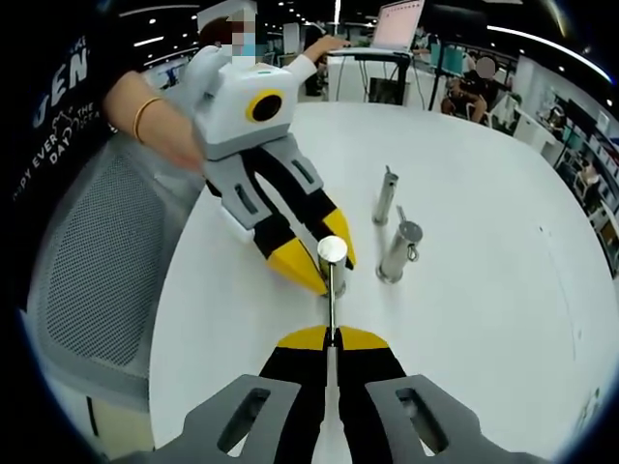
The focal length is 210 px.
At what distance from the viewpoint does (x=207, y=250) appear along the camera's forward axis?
0.202 meters

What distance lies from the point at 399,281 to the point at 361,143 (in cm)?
25.4

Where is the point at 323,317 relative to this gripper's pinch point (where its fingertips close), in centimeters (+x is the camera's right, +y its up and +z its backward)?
(-0.4, -0.7, -3.6)

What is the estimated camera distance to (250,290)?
0.176 m

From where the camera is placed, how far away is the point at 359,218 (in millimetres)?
226

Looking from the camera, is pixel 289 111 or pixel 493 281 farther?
pixel 493 281

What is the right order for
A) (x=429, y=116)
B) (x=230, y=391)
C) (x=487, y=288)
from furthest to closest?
(x=429, y=116), (x=487, y=288), (x=230, y=391)

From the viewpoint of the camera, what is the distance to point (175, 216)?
280 millimetres

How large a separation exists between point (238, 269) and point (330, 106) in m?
0.471

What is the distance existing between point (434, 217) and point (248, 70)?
0.244 m

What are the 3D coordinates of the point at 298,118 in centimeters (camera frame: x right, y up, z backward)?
(-5.6, 26.6, -40.9)

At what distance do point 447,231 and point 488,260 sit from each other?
6.8cm

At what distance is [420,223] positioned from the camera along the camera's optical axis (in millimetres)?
220

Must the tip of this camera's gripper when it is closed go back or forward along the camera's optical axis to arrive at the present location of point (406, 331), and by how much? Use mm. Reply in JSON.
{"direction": "forward", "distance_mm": 25}

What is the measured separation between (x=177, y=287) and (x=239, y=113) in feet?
0.601

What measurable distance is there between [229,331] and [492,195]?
0.416 metres

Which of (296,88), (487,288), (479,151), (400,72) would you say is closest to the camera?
(296,88)

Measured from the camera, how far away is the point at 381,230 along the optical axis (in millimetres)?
215

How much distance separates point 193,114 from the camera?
0.348 ft

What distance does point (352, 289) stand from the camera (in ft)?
0.579

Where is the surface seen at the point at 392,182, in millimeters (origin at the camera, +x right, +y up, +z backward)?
(62, 48, -172)

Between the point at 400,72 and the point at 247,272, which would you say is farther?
the point at 400,72

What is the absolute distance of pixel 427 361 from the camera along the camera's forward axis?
5.20 inches

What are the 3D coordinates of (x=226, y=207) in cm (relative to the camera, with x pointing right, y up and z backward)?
(-6.4, 1.9, -12.5)

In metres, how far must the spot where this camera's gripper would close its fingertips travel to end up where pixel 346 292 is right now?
0.054

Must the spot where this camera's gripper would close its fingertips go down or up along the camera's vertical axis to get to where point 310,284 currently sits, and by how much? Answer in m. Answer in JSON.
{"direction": "up", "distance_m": 0.028}
